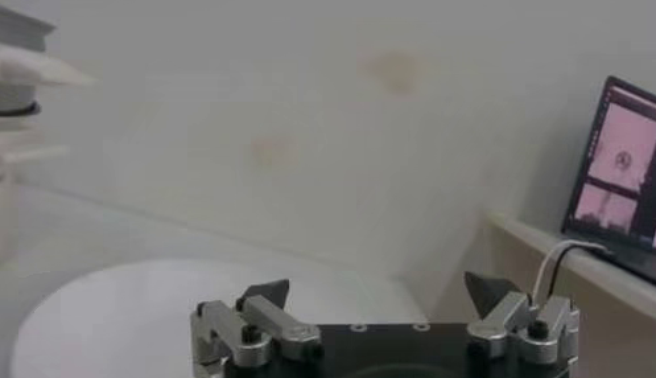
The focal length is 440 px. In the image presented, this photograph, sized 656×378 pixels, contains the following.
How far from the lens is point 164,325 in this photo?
1.276ft

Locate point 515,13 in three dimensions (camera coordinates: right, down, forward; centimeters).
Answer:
(29.7, -27.7, 66.4)

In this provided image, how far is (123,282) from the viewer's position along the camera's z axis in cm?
41.2

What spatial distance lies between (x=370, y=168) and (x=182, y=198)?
28.7 centimetres

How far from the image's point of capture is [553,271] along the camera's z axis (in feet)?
1.692

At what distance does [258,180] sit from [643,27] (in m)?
0.688

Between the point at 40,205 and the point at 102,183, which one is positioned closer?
the point at 40,205

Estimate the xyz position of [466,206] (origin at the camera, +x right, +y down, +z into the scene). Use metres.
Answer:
(0.233, 0.030, 0.720)

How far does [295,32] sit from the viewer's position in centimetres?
63.8

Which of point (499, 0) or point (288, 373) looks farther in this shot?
point (499, 0)

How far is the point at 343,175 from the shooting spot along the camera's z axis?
0.688 meters

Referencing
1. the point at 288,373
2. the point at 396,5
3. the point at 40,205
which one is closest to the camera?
the point at 288,373

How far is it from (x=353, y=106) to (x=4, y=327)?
48.5cm

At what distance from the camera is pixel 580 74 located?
694 millimetres

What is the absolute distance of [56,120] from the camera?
63.0 centimetres

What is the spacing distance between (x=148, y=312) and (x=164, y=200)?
29.4 centimetres

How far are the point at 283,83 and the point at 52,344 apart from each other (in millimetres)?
445

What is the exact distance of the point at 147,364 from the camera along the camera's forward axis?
0.334 metres

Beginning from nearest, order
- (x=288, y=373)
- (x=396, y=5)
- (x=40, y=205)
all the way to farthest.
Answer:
(x=288, y=373) < (x=40, y=205) < (x=396, y=5)

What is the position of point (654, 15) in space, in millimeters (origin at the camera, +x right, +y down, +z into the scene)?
(550, -293, 688)

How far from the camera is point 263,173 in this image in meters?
0.674

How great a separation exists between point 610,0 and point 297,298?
0.681 m
